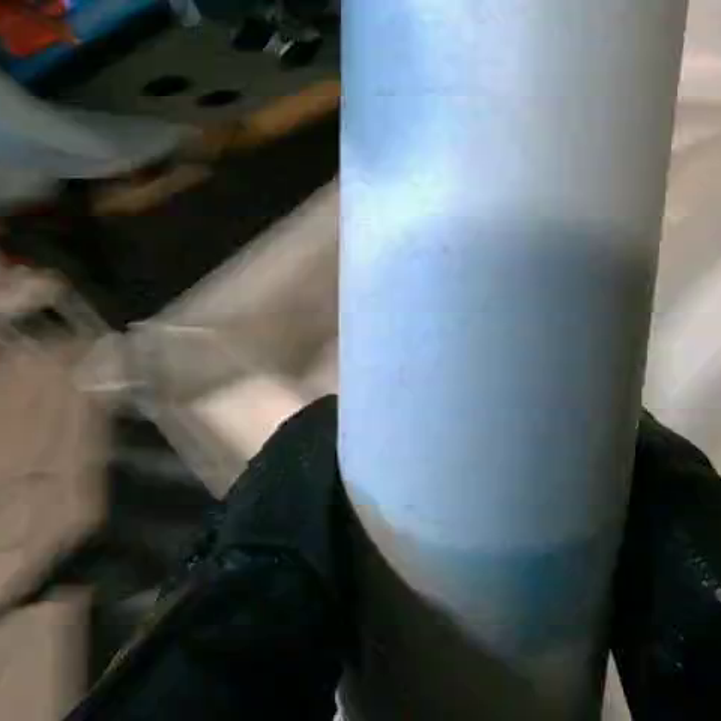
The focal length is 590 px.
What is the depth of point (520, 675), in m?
0.074
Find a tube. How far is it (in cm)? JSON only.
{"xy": [506, 123], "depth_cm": 6.0}
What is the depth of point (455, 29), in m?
0.059
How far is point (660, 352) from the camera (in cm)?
25.9
